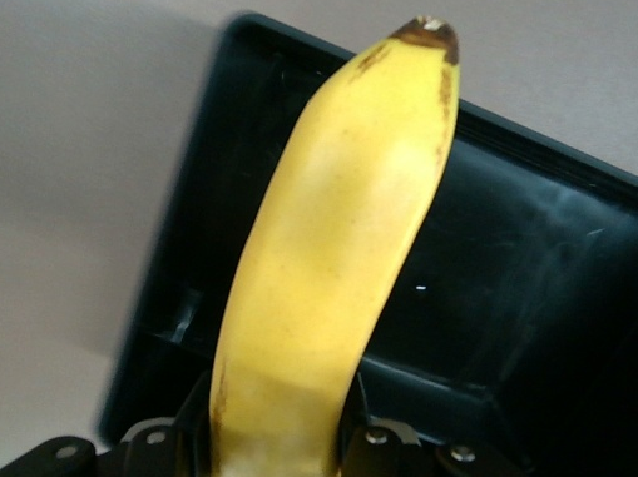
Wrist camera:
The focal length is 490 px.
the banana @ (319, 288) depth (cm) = 11.3
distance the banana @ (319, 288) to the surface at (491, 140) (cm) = 22.7
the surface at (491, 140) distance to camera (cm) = 30.0
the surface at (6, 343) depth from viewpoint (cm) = 36.7
